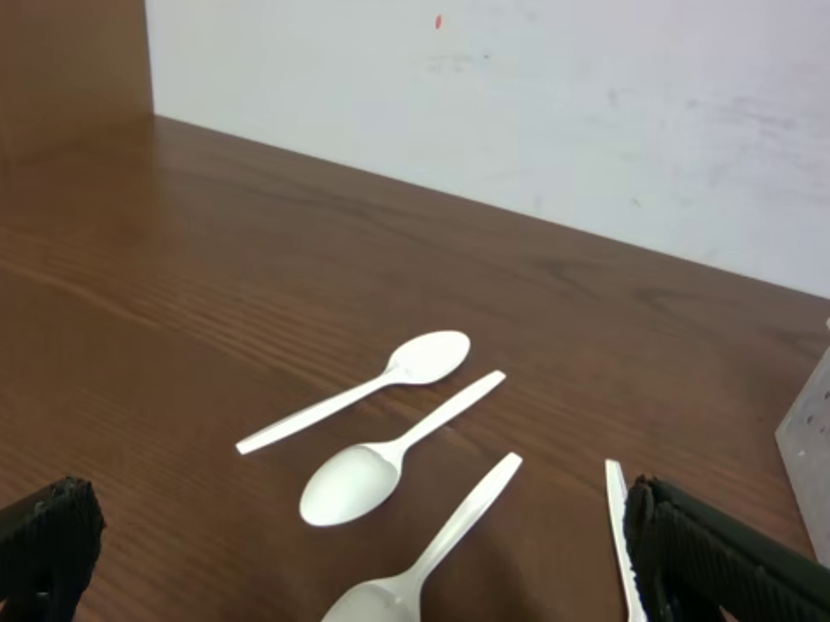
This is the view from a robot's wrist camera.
<question>If the spoon at (427, 356) were slid straight toward the white utensil at (616, 476), would it move right or left across the image?
A. right
B. left</question>
<answer>A.</answer>
<question>If this image were rotated a full 360 degrees, on which side of the spoon at (427, 356) would the white utensil at (616, 476) be, right or left?
A. left
B. right</question>
<answer>B.</answer>
<question>After applying np.flipud to the image, which would appear lower, the spoon at (427, 356) or the white utensil at (616, 476)?
A. the spoon
B. the white utensil</question>
<answer>A.</answer>
